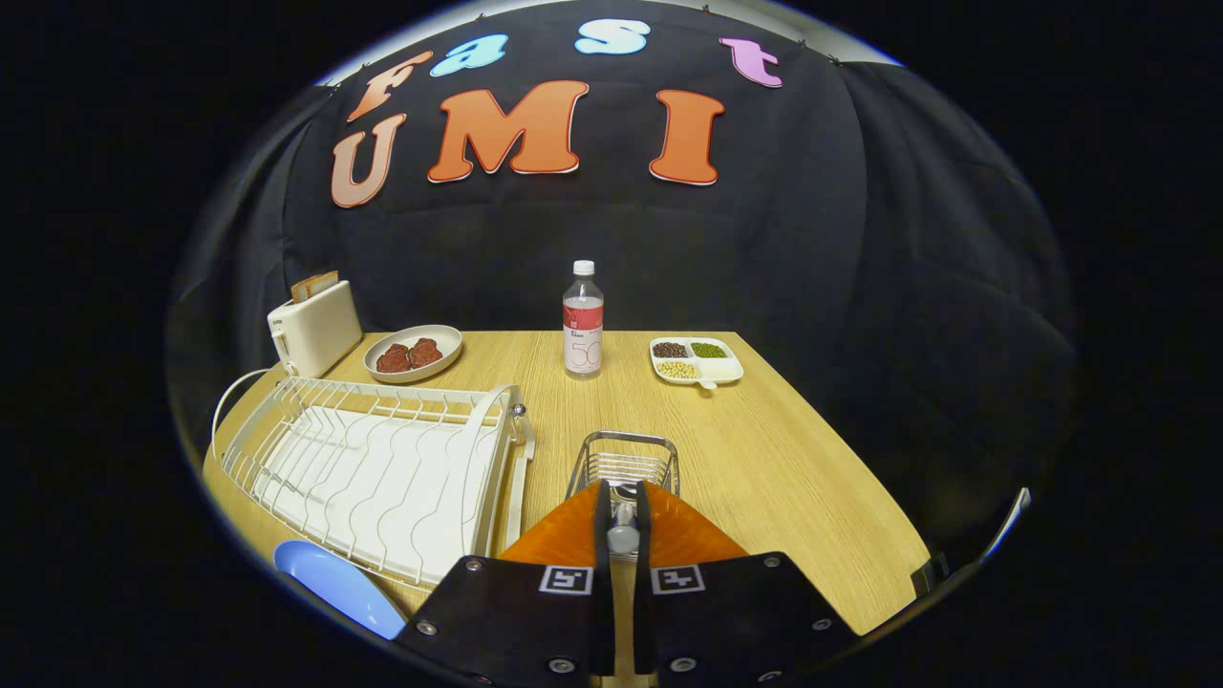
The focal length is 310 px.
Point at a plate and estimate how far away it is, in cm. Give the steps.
Location: (719, 371)
Edge pixels: (651, 360), (741, 364)
Size in the image = sqrt((741 - 651)^2 + (364 - 360)^2) = 90 px
Actual size ≈ 14.9 cm
Depth = focal length * actual size / size in the image = 310 * 14.9 / 90 = 51.3 cm
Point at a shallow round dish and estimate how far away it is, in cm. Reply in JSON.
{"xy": [447, 337], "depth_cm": 54.5}
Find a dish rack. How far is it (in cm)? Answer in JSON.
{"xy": [367, 462], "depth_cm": 24.8}
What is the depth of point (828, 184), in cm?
51.8
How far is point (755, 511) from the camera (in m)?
0.241
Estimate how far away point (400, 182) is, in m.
0.484
